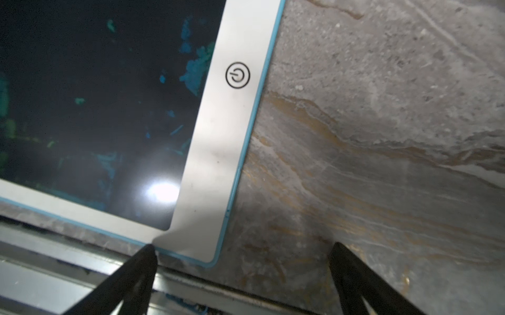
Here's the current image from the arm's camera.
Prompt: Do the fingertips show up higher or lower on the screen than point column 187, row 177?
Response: In the image, the fingertips appear lower than point column 187, row 177.

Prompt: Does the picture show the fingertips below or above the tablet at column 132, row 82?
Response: The fingertips appear below the tablet at column 132, row 82 in the picture.

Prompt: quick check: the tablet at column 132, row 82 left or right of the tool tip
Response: The answer is left.

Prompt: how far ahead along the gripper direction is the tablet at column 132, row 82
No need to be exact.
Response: Something like 0.04 meters.

